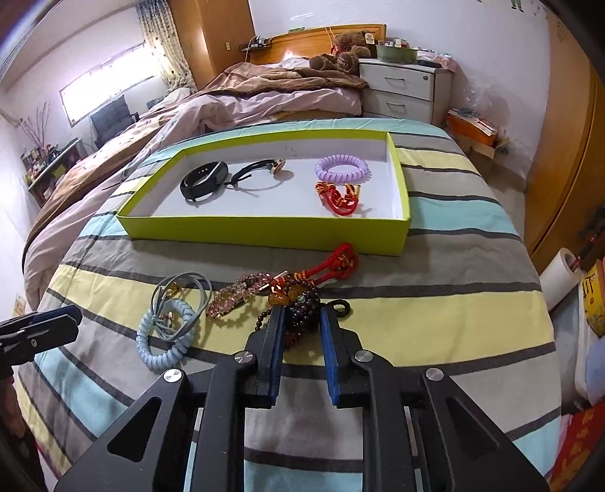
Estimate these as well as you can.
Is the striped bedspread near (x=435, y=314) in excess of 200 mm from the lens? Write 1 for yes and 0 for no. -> 0
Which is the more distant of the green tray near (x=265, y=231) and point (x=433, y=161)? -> It's point (x=433, y=161).
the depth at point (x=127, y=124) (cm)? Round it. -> Its depth is about 162 cm.
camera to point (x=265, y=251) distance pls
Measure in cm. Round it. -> It's roughly 17 cm from the lens.
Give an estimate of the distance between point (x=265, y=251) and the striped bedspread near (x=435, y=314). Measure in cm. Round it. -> About 13 cm.
